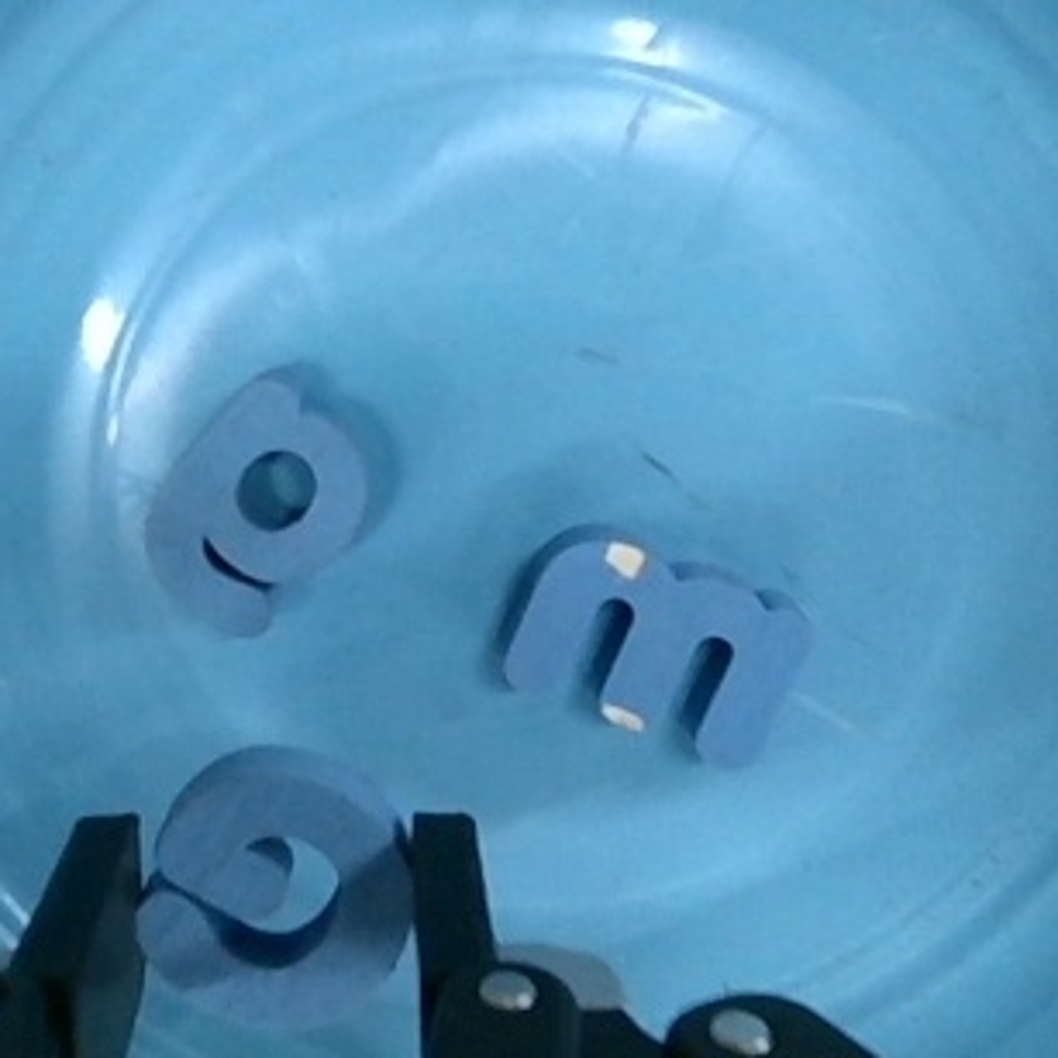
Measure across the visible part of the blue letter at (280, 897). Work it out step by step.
Real size ≈ 3.1 cm
Edge pixels: (254, 1019), (312, 753)
Apparent size = √((312 − 254)² + (1019 − 753)²) = 272 px
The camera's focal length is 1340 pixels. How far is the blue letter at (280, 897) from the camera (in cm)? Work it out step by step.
Depth = focal length × real size ÷ apparent size = 1340 × 3.1 ÷ 272 = 15.3 cm
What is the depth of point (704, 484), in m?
0.180
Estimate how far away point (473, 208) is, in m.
0.177
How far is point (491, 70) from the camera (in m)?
0.173
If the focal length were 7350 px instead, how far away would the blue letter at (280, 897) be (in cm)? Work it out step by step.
Depth = focal length × real size ÷ apparent size = 7350 × 3.1 ÷ 272 = 83.8 cm
